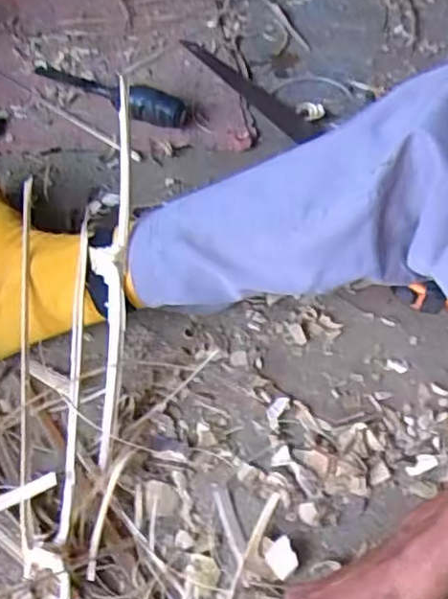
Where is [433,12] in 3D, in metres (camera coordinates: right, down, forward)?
(0.297, -0.407, 0.924)

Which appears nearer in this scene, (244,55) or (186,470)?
(186,470)

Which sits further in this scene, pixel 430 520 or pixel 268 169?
pixel 268 169

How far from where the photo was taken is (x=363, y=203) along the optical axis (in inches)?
16.85

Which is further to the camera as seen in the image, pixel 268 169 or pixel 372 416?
pixel 372 416

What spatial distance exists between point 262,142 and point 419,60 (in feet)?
0.912

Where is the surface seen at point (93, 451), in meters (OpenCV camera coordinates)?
(-0.099, 0.115, 0.506)

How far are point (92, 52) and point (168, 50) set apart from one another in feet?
0.314

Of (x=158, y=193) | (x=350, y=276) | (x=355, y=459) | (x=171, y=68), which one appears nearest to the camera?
(x=350, y=276)

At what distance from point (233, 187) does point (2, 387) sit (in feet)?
0.806

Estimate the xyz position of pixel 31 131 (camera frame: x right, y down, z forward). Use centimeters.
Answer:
(-21.5, -18.7, 72.7)

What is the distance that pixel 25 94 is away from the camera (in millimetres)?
756

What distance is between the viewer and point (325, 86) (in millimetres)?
813

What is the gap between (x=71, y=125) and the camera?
0.732m

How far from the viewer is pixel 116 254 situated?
1.635 ft

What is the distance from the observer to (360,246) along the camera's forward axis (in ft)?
1.471

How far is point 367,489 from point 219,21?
0.662m

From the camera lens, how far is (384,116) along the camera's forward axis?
1.500 feet

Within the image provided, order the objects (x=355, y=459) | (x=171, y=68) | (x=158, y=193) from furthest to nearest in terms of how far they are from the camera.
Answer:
1. (x=171, y=68)
2. (x=158, y=193)
3. (x=355, y=459)

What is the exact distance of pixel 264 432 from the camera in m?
0.528

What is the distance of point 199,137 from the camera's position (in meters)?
0.732

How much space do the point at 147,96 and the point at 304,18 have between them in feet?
1.081

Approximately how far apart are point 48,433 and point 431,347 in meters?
0.334
